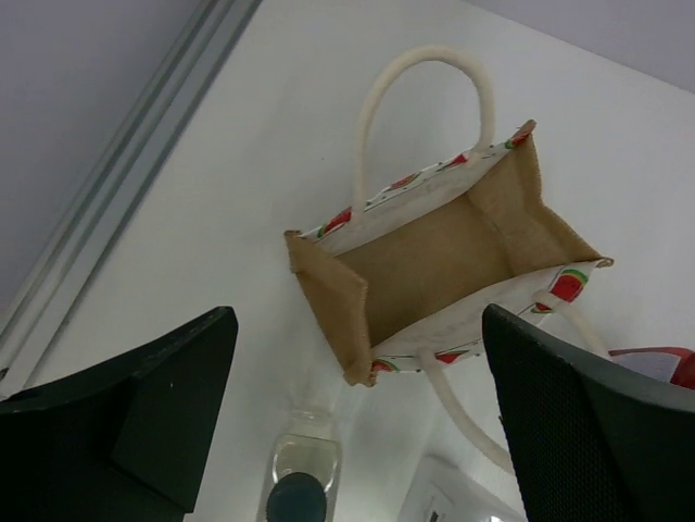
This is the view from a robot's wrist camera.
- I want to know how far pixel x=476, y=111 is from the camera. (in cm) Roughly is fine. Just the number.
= 52
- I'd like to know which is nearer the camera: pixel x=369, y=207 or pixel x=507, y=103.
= pixel x=369, y=207
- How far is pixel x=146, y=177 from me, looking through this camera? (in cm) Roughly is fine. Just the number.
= 48
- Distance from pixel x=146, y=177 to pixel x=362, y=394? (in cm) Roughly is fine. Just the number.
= 34
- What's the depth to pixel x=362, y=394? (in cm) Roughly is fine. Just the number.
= 43
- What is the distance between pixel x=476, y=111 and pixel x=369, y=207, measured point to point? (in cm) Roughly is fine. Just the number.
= 28
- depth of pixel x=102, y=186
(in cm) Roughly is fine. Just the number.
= 47
